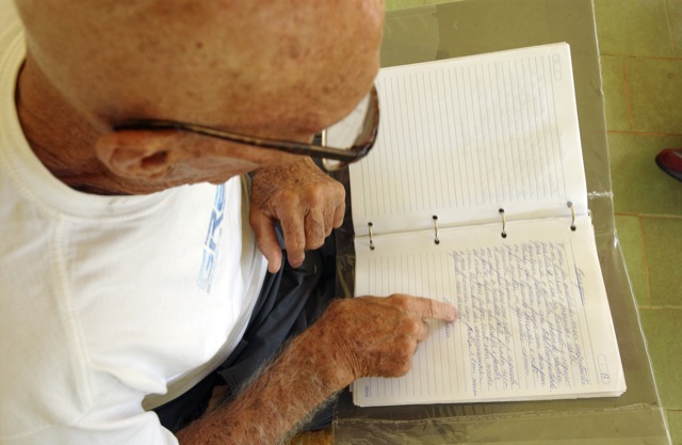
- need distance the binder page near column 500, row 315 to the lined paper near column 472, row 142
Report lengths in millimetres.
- About 211 millimeters
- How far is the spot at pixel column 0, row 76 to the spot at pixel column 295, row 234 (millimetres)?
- About 365 millimeters
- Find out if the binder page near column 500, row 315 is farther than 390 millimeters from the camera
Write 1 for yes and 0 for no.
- 1
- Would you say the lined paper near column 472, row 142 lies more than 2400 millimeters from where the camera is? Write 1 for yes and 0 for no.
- 0
